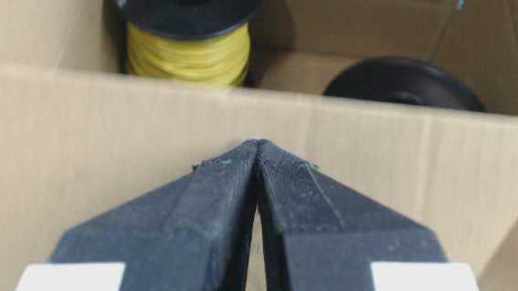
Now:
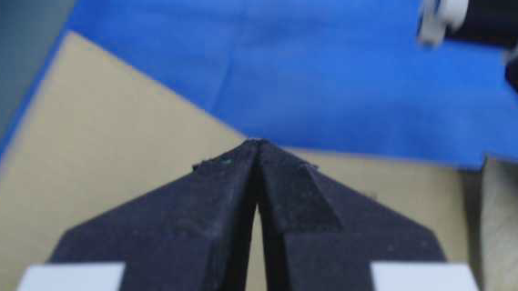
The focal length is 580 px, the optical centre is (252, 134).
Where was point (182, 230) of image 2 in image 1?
on the gripper
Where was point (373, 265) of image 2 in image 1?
on the gripper
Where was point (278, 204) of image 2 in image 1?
on the gripper
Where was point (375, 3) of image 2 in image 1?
out of view
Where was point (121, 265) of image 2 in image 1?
on the gripper
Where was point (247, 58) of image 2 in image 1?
out of view
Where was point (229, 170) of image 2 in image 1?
on the gripper
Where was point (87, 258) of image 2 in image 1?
on the gripper
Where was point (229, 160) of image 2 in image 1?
on the gripper
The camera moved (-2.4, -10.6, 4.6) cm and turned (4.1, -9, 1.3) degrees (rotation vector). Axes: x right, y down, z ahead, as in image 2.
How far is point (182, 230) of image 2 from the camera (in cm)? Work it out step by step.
Match in image 1: it moves with the camera, so can't triangulate
Depth by eye: about 8.0 cm
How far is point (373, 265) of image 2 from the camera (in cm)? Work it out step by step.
Match in image 1: it moves with the camera, so can't triangulate
Depth by eye: about 7.2 cm
